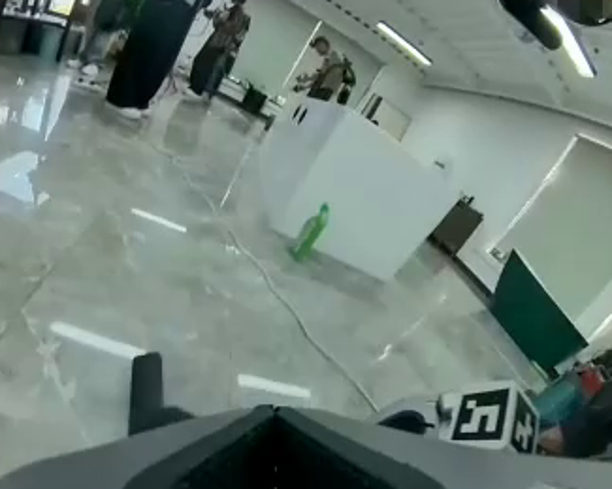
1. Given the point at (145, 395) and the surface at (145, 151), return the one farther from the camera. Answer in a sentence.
Between the point at (145, 395) and the surface at (145, 151), the greater distance from the camera belongs to the surface at (145, 151).
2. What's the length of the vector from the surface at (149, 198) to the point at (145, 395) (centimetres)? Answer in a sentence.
Measured in 3D, the distance from the surface at (149, 198) to the point at (145, 395) is 70.6 centimetres.
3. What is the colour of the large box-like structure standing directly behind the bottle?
White
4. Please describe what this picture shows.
The picture shows a tilted view of a bright indoor room with a glossy floor, where a bottle stands in front of a large white box-like structure, a cable runs across the floor, and people are visible in the background.
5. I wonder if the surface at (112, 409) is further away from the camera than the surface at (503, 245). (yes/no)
no
